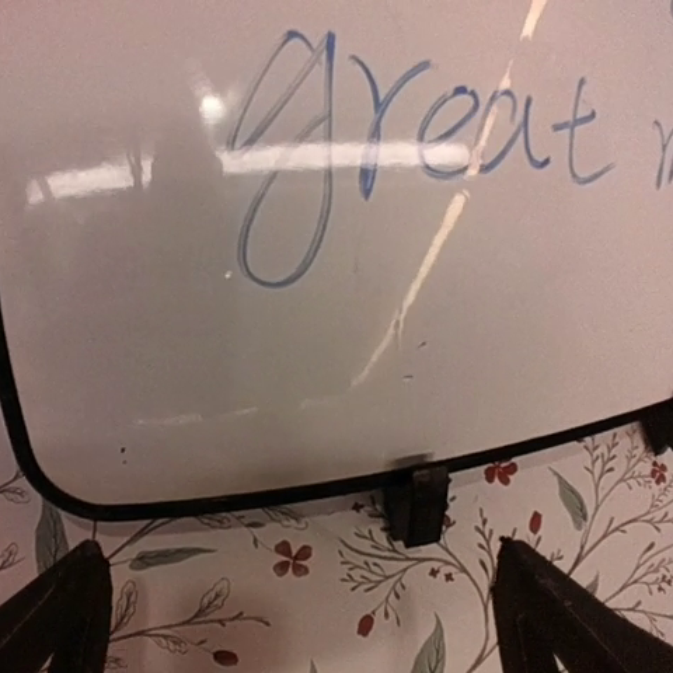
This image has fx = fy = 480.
Q: What move in the plane perpendicular to the gripper's axis makes the tool tip face the whiteboard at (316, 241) head-on, in cm? Answer in JSON. Use signs: + is right and up.
A: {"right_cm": 0.3, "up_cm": 5.6}
Q: Suppose you drive the end effector forward by 12 centimeters. Would you still come up short of the whiteboard? Answer in JSON.
A: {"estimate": false}
